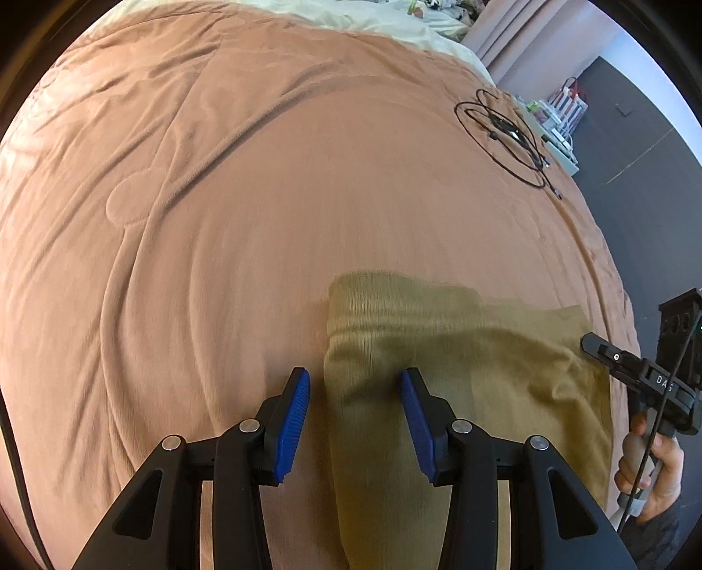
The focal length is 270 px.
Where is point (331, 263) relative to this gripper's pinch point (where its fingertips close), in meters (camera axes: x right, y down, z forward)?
(-0.012, -0.057, 0.017)

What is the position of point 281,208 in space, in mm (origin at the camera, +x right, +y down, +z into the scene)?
(-43, -57, 151)

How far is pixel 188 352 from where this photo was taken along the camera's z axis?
105mm

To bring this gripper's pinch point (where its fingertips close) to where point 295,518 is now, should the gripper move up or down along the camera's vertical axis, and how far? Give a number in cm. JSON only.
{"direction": "down", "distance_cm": 6.3}

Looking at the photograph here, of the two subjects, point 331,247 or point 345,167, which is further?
point 345,167

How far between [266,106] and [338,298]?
7.73 inches

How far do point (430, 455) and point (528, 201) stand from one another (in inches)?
14.31

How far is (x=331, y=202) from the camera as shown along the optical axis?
0.165 m

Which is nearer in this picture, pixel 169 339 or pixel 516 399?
pixel 169 339

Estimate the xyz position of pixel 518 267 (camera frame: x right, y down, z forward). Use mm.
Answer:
(154, -33, 216)

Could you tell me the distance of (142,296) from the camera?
104 millimetres

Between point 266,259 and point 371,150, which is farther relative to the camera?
point 371,150

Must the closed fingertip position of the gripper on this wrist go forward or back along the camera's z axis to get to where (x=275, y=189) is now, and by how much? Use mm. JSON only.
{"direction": "forward", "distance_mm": 24}

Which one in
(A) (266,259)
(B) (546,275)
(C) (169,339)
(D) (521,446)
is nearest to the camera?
(D) (521,446)

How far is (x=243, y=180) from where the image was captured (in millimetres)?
148

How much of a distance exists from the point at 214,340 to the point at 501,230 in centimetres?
25.2

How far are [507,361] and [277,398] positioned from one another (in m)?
0.148

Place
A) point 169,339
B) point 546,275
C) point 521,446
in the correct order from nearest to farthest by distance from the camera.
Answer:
point 521,446 → point 169,339 → point 546,275

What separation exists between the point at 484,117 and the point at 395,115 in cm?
24.4

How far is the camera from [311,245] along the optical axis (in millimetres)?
148

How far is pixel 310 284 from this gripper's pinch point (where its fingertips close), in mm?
50

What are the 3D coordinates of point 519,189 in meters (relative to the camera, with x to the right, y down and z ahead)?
(0.227, -0.155, 0.294)

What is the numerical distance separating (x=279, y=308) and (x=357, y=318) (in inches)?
1.55

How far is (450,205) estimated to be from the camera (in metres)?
0.208

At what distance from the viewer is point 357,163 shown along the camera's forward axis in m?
0.189

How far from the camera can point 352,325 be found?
11.7 cm

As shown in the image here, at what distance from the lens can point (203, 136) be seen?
0.503 ft
